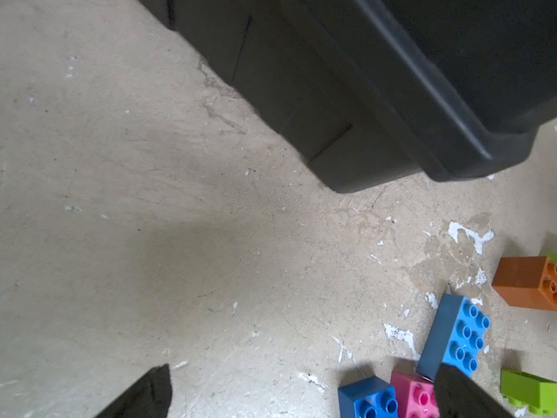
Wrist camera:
* **side shift to align with the blue square located at column 368, row 403:** Right: 1.5 in.
* **tool tip to the pink square located at column 418, row 411:** 5.3 in.
* **jaw tip to the orange-brown brick located at column 531, row 282 distance:** 9.2 in.
